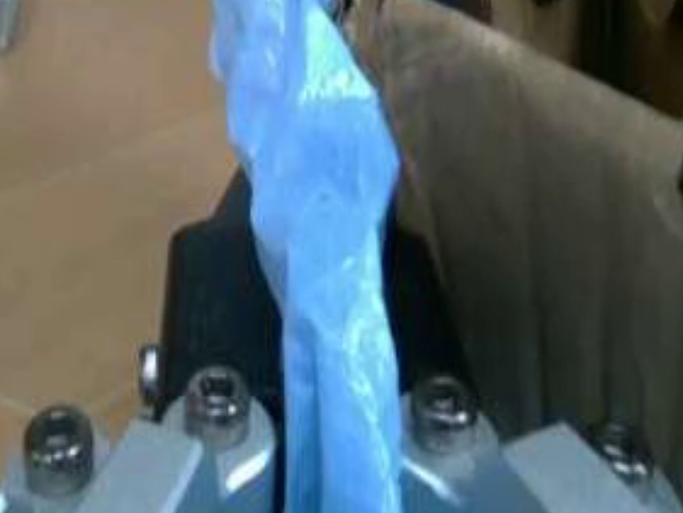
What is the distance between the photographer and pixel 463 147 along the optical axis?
12.2cm

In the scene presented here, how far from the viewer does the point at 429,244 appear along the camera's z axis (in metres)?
0.13

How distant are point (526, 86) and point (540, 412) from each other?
0.144 ft

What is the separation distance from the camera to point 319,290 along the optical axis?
96mm

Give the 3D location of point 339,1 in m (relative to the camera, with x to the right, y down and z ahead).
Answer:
(-0.001, -0.027, 0.111)

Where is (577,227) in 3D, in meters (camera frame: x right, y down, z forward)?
(0.032, -0.003, 0.117)

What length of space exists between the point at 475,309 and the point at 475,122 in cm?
2.6

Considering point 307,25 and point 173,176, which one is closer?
point 307,25

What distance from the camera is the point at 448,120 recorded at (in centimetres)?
12.1

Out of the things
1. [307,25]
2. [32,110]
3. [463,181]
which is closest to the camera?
[307,25]

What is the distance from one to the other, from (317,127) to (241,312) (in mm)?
23

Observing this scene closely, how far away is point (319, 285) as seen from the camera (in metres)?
0.10

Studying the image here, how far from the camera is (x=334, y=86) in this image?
0.10 meters

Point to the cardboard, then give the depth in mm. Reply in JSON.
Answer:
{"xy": [591, 178], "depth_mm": 112}

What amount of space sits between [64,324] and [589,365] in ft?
1.47

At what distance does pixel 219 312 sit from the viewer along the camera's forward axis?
10.8 centimetres

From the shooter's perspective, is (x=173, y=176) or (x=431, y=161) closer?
(x=431, y=161)

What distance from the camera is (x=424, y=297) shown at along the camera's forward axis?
11.8cm
